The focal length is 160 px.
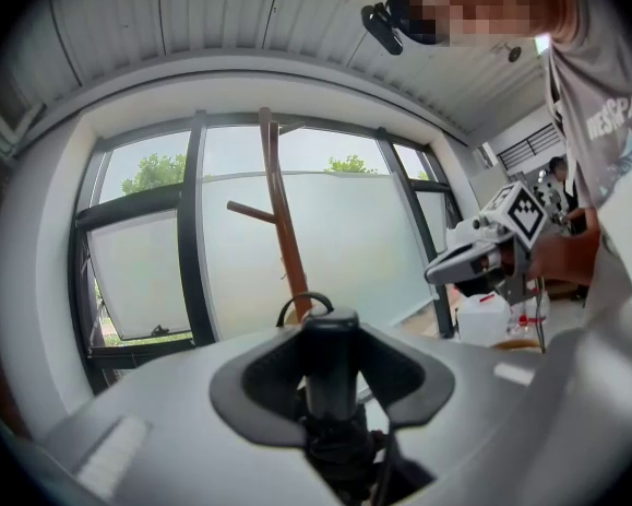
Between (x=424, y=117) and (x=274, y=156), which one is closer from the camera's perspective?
(x=274, y=156)

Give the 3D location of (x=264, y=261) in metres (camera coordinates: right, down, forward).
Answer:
(-0.296, 0.052, 0.933)

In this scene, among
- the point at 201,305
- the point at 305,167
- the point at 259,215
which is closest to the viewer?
the point at 259,215

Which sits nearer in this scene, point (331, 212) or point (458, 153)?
point (331, 212)

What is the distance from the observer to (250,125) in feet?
3.474

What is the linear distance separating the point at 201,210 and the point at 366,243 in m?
1.102

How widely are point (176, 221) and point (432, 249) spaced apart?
1.900 metres

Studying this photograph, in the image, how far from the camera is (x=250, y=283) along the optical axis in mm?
889

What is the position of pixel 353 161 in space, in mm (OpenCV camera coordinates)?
(325, -817, 1317)

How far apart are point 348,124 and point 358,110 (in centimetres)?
17.0

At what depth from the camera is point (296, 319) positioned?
29.5 centimetres

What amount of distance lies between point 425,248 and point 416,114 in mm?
1535

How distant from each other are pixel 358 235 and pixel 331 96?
1145 millimetres

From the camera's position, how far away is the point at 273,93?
0.887 meters

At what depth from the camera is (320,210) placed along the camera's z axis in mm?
1094

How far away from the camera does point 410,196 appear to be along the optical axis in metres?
1.304

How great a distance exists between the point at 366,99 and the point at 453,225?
5.744 ft

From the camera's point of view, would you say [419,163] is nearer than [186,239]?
No

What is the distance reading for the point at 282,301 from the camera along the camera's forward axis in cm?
92.2

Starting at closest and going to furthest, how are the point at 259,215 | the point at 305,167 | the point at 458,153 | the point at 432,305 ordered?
the point at 259,215
the point at 305,167
the point at 432,305
the point at 458,153

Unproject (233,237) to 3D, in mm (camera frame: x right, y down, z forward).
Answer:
(-481, -85, 902)

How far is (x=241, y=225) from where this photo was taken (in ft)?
3.041

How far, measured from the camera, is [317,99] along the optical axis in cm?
101.3
